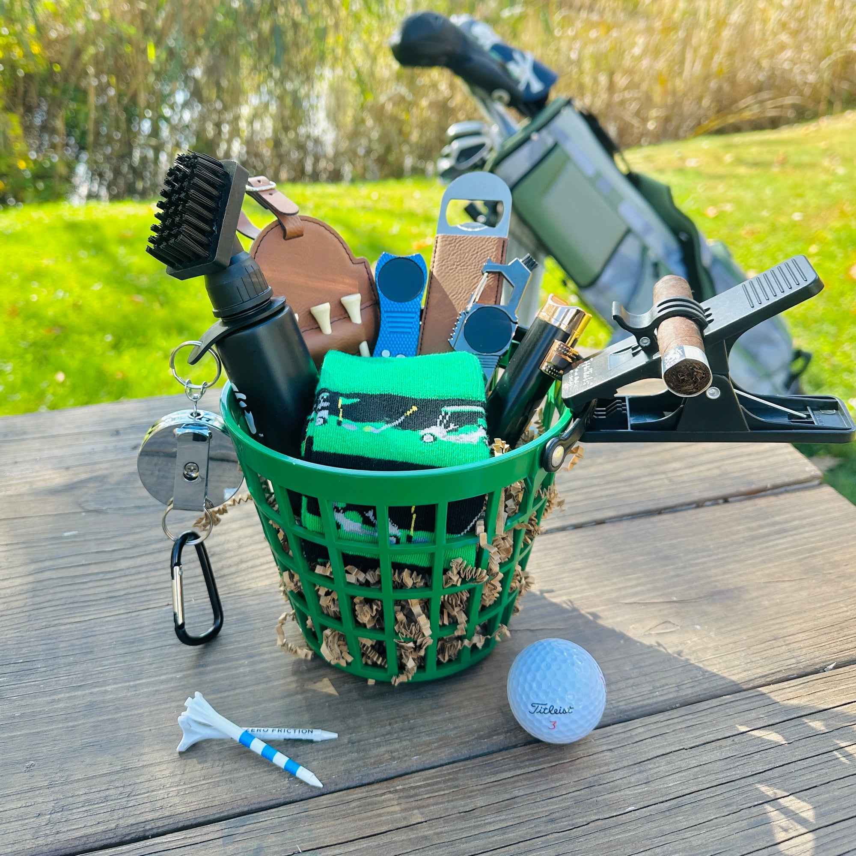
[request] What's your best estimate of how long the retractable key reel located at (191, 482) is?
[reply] About 152mm
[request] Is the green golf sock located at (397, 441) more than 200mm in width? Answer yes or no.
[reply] No
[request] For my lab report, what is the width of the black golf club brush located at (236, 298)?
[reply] About 51mm
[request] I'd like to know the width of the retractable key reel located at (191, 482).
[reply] About 50mm
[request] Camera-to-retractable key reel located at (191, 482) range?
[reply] About 535mm
